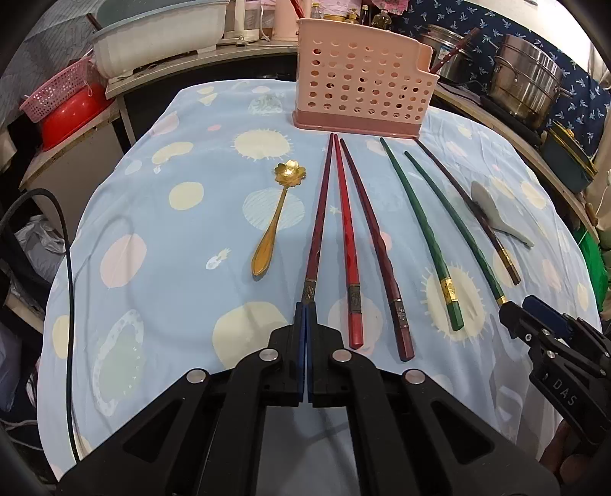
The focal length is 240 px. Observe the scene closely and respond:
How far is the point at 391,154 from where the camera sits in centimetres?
24.3

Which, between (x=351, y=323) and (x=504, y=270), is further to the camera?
(x=504, y=270)

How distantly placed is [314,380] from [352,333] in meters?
0.06

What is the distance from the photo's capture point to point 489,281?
157 millimetres

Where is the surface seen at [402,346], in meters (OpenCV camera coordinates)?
(0.058, 0.059, 0.124)

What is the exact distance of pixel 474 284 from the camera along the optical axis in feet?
0.51

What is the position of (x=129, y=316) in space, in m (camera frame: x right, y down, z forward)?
(-0.113, 0.044, 0.115)

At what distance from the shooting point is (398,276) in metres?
0.15

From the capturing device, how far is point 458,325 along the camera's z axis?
131 mm

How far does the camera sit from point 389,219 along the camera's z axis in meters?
0.19

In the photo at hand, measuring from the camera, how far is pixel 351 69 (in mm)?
206

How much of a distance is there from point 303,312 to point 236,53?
2.100 feet

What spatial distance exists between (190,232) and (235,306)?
70 mm

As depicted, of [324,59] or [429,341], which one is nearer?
[429,341]

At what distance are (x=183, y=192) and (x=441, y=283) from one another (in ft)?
0.74

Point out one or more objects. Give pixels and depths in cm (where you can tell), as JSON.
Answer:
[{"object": "red bowl", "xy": [73, 115]}, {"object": "white tub", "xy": [160, 42]}, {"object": "gold flower spoon", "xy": [273, 221], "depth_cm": 17.5}, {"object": "pink perforated utensil holder", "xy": [363, 88], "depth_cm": 22.8}]

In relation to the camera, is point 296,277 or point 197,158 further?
point 197,158

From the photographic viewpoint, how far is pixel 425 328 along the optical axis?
0.437ft
